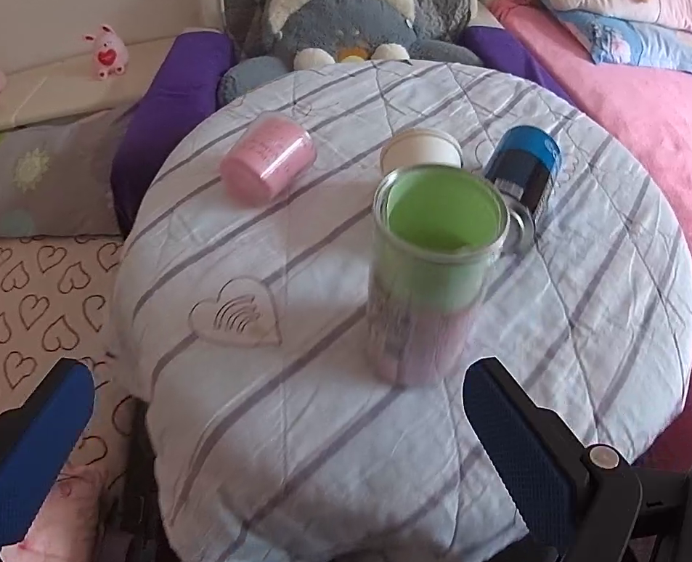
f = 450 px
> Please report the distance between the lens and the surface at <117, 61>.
Roughly 104.8cm
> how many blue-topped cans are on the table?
just one
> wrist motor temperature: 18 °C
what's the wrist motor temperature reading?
the wrist motor is at 18 °c.
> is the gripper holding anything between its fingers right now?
no, there's nothing gripped between the fingers.
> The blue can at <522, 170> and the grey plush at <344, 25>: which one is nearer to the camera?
The blue can
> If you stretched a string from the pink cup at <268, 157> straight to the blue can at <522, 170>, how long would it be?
Roughly 20.9cm
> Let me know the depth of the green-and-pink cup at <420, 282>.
Roughly 20.7cm
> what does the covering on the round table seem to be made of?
quilted fabric
